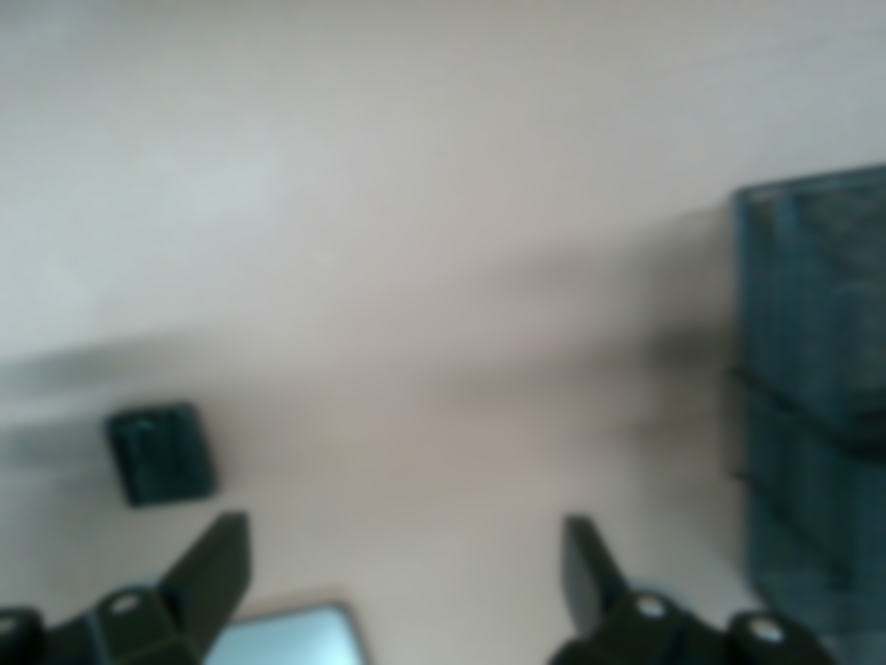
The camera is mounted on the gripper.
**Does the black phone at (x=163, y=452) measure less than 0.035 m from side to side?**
no

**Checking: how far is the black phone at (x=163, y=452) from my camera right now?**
0.434 m

